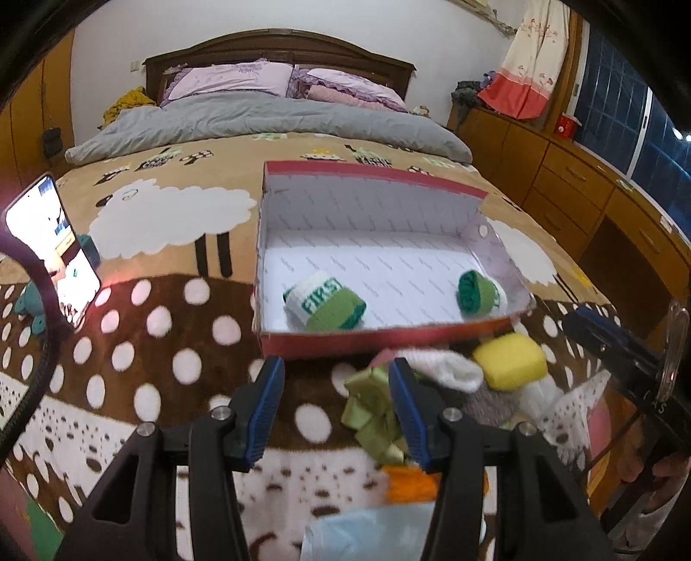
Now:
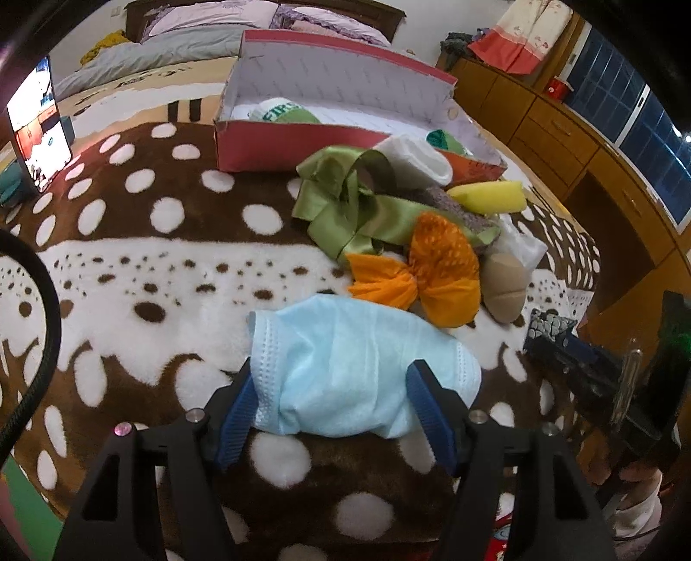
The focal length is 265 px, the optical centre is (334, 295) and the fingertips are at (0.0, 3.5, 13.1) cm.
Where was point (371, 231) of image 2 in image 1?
[406, 446]
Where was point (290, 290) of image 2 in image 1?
[342, 488]
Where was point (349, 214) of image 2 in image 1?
[389, 430]
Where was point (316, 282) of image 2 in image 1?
[362, 478]
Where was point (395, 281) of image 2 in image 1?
[422, 486]
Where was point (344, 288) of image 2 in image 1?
[384, 482]
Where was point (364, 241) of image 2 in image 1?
[399, 451]
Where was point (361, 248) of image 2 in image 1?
[397, 458]
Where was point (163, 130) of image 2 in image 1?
[197, 292]
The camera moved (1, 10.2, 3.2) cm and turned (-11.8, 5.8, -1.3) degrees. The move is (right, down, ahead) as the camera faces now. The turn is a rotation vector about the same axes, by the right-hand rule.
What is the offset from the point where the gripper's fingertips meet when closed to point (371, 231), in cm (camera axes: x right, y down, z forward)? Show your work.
In image 1: (406, 446)
Lens distortion: too large to triangulate
Depth ≈ 13.8 cm
Right of the camera = (x - centre x) × depth / focal length = (371 - 334) × 13.8 / 265 = 1.9 cm
Down from the camera = (y - centre y) × depth / focal length = (231 - 295) × 13.8 / 265 = -3.3 cm
From the fingertips = (right, down, depth) - fingertips = (1.9, -3.3, 13.8) - (0.0, 3.5, 13.1) = (1.9, -6.8, 0.7) cm
Would closing now pinch that exact spot? no
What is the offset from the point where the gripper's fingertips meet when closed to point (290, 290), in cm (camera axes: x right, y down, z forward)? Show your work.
In image 1: (342, 488)
Lens distortion: too large to triangulate
Depth ≈ 13.8 cm
Right of the camera = (x - centre x) × depth / focal length = (290 - 334) × 13.8 / 265 = -2.3 cm
Down from the camera = (y - centre y) × depth / focal length = (290 - 295) × 13.8 / 265 = -0.3 cm
From the fingertips = (right, down, depth) - fingertips = (-2.3, -0.3, 13.8) - (0.0, 3.5, 13.1) = (-2.3, -3.8, 0.7) cm
Would closing now pinch that exact spot? no
